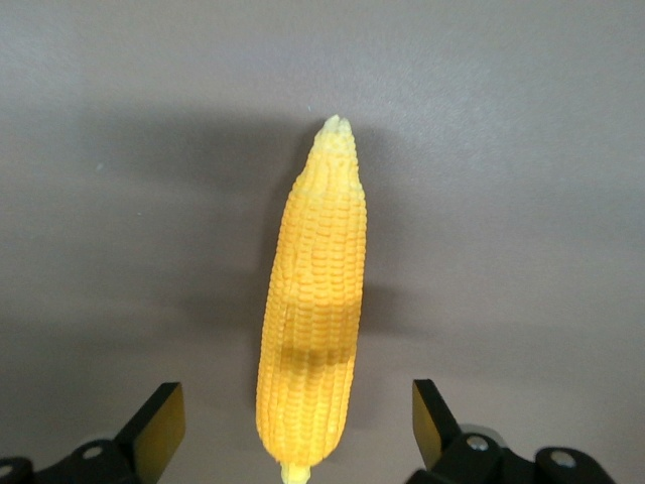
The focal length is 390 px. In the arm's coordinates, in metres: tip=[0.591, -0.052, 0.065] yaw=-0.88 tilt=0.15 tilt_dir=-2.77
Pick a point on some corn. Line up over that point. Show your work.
Corn: pixel (309, 330)
Going straight down, the gripper lands at: (303, 359)
Offset right in the image ≈ 0.004 m
Offset up in the image ≈ 0.015 m
Image right, in the arm's axes = (cos(yaw), sin(yaw)) = (cos(-0.88), sin(-0.88)) = (0.637, -0.771)
Image up, in the arm's axes = (-sin(yaw), cos(yaw)) = (0.771, 0.637)
Move = offset right × image right + offset up × image up = 0.004 × (0.637, -0.771) + 0.015 × (0.771, 0.637) = (0.014, 0.006) m
Goal = tip + move = (0.591, -0.052) + (0.014, 0.006) = (0.605, -0.046) m
Distance to move = √(0.014² + 0.006²) = 0.015 m
Lined up already (within 0.02 m)? 0.015 < 0.02, so yes
